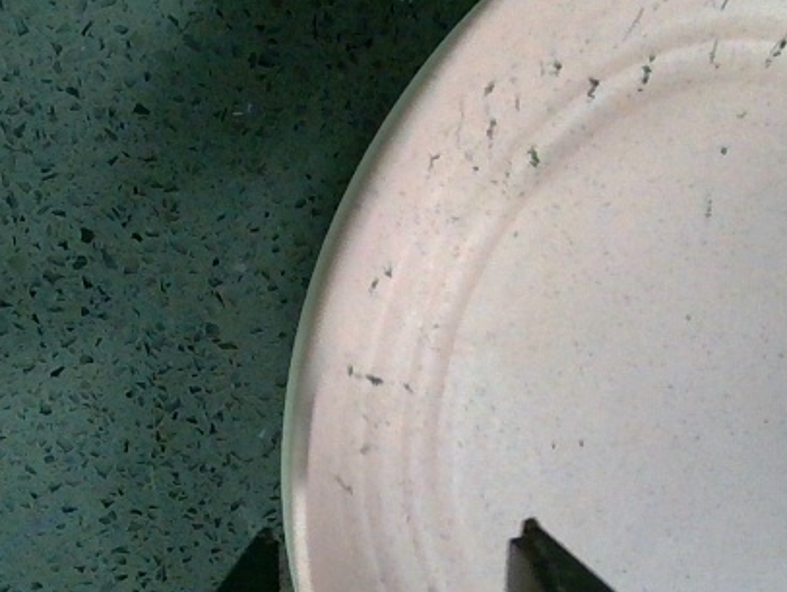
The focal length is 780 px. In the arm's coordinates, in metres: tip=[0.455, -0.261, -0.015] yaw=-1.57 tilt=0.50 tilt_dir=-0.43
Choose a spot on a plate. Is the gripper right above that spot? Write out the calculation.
Plate: pixel (619, 307)
Going straight down, the gripper lands at: (314, 489)
Gap right in the image ~ 0.070 m
Gap up in the image ~ 0.035 m
Image right, in the arm's axes = (cos(yaw), sin(yaw)) = (cos(-1.57), sin(-1.57)) = (0.001, -1.000)
Image up, in the arm's axes = (-sin(yaw), cos(yaw)) = (1.000, 0.001)
Move = gap right * image right + gap up * image up = 0.070 * (0.001, -1.000) + 0.035 * (1.000, 0.001) = (0.035, -0.070) m
New position = tip + move = (0.455, -0.261) + (0.035, -0.070) = (0.490, -0.331) m
Length of the move = sqrt(0.035**2 + (-0.070)**2) = 0.078 m
Lined up (within 0.02 m)? 0.078 >= 0.02, so no
